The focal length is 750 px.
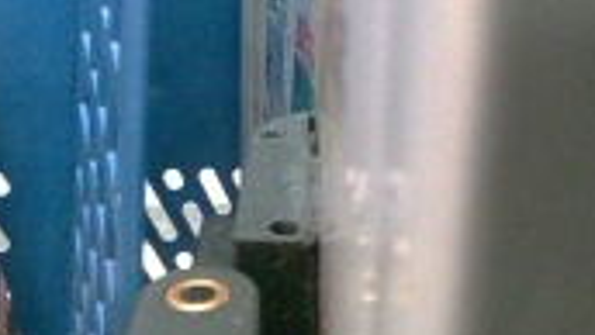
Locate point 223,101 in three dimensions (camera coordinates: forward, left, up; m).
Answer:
(0.216, 0.021, 0.019)

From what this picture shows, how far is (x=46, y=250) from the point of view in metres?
0.218

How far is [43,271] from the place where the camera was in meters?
0.221

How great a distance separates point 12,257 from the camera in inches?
8.60

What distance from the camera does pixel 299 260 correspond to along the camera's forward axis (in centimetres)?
8.7

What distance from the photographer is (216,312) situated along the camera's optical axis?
0.251ft

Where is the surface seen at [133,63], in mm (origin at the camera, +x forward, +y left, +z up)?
(98, 22, 14)

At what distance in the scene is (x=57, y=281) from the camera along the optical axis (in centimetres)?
22.3

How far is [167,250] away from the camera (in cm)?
23.5

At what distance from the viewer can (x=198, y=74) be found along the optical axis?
209 mm

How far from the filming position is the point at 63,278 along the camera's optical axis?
22.3cm
